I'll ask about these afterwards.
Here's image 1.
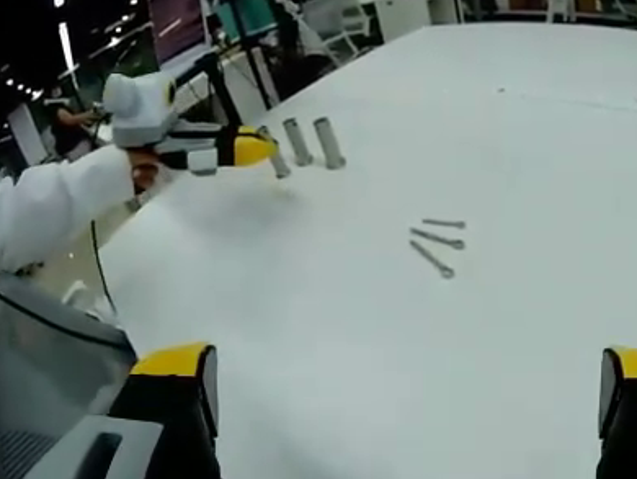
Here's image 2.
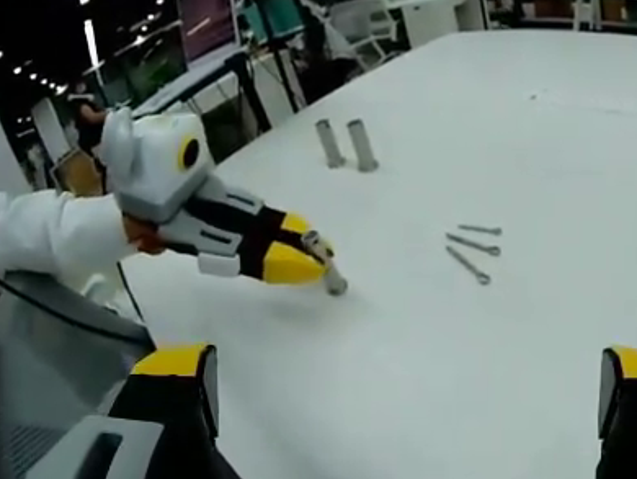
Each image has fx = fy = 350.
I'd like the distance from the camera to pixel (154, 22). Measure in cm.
406.3 cm
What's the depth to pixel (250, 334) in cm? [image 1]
28.1 cm
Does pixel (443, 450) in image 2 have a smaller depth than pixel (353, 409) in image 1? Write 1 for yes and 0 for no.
1
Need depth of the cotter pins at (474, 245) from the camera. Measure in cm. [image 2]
26.4 cm
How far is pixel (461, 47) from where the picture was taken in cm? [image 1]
68.2 cm
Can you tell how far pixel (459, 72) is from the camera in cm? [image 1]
55.7 cm
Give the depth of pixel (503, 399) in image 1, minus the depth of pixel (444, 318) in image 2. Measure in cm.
-6.4 cm
